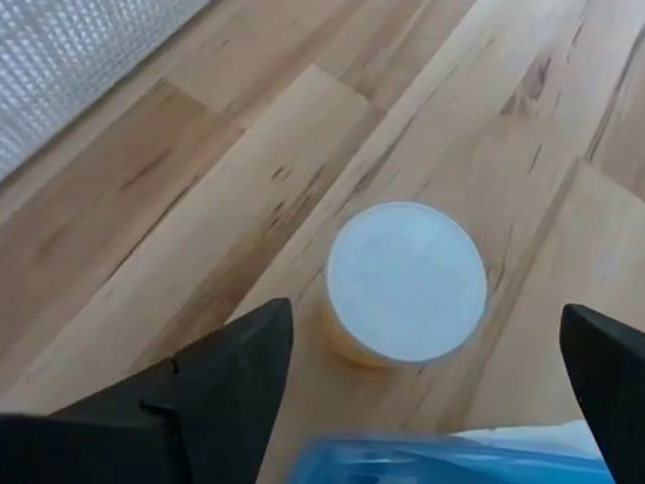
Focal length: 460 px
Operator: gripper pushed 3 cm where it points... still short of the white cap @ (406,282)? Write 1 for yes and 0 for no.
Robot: 0
